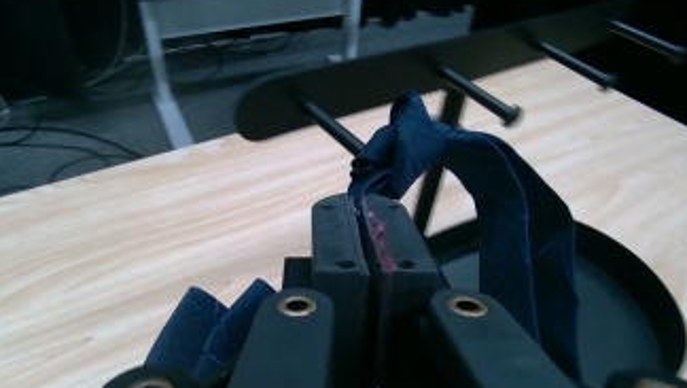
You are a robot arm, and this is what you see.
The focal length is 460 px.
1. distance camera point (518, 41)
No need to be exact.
0.2 meters
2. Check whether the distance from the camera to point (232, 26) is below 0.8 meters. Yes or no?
no
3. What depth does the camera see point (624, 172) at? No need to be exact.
0.5 meters
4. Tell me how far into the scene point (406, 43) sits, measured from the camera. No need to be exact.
2.2 meters
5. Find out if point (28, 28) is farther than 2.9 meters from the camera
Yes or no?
no
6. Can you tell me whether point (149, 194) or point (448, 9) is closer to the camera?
point (149, 194)
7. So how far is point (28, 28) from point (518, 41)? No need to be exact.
1.5 meters
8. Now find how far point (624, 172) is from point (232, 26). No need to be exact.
1.4 meters
